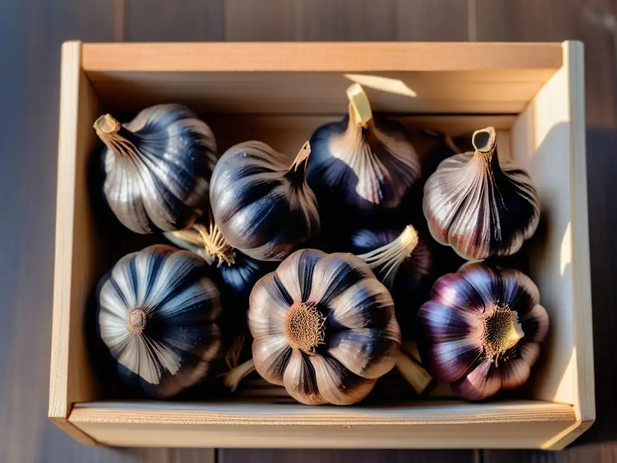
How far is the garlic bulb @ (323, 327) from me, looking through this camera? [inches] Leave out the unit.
12.7
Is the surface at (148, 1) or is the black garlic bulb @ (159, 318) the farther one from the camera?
surface at (148, 1)
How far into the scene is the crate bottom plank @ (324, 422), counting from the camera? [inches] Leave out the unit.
13.2
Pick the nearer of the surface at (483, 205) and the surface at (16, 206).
surface at (483, 205)
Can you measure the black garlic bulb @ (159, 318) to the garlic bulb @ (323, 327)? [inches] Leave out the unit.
2.7
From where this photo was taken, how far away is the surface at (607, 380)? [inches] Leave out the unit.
16.1
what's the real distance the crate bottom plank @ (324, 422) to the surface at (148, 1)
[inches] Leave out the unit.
8.9
